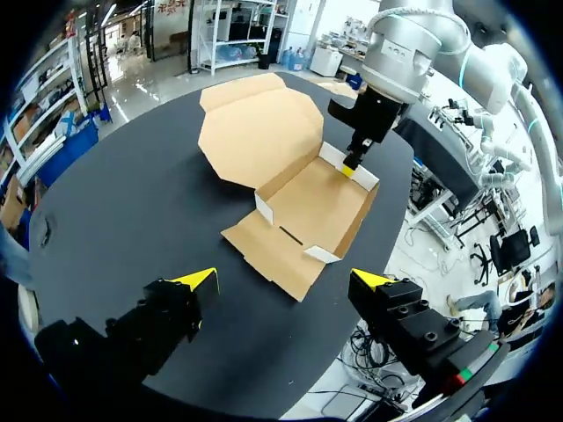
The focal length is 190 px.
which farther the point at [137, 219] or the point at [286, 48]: the point at [286, 48]
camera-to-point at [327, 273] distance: 0.257 metres
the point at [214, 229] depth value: 0.256 metres
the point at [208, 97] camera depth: 0.214 metres
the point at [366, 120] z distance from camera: 0.244 metres
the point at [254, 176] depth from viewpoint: 0.264 metres
